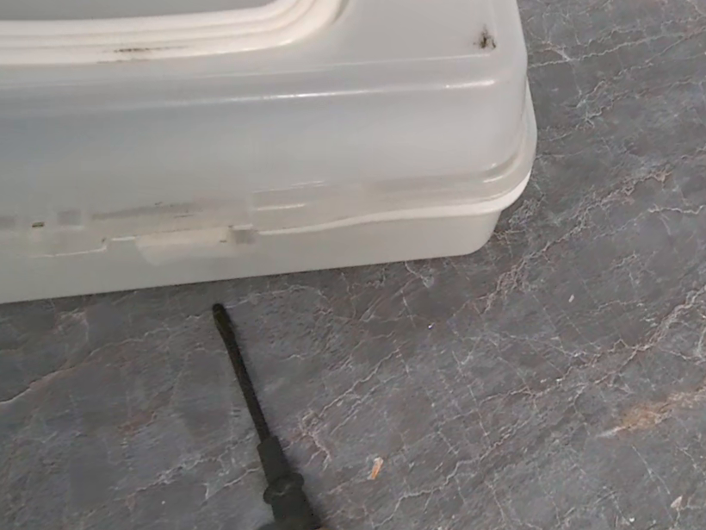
I'd like the distance from the camera to the translucent white toolbox seen at [100, 92]. Answer: Approximately 7.6 in.
Which one is less deep in the scene, point [665, 191] or point [262, 205]? Answer: Point [262, 205].
How far does the camera sit from point [447, 156]? Answer: Approximately 8.2 in.
